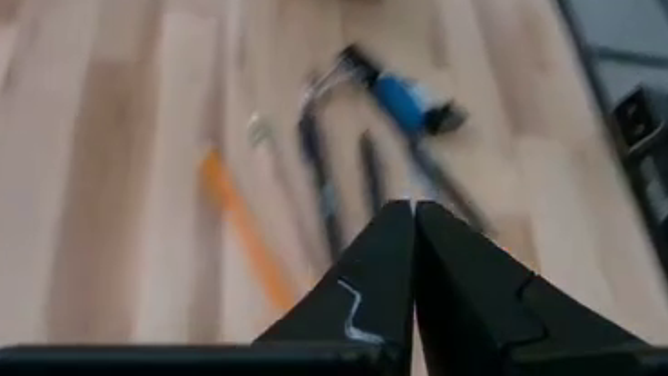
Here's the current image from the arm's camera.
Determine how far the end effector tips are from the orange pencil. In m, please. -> 0.27
